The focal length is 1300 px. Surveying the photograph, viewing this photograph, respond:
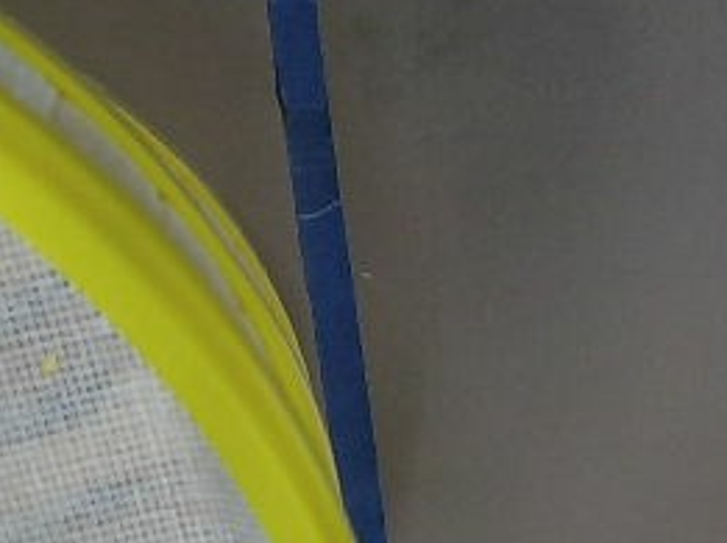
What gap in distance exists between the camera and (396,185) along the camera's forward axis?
0.282 m

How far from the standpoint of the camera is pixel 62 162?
108 mm

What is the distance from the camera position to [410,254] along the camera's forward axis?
0.939ft

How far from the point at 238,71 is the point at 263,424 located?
15.8 cm

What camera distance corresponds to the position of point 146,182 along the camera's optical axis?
0.113m

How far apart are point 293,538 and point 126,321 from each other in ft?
0.103

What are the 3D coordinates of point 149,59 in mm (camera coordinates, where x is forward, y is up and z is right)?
(268, 44, -44)

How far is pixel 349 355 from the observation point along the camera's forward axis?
0.950 ft

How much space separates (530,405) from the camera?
0.299m

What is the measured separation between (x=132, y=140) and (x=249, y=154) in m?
0.133

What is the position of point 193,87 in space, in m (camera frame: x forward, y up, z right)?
(0.271, 0.038, -0.036)

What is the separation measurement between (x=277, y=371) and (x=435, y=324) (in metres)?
0.161

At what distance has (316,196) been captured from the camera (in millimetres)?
280

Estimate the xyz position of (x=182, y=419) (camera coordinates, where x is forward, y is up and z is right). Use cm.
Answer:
(15.5, -1.8, -2.2)

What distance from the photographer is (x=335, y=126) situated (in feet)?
0.909

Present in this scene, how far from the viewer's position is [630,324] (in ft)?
0.977

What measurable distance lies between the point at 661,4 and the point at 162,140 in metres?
0.109

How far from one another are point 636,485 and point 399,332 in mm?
69
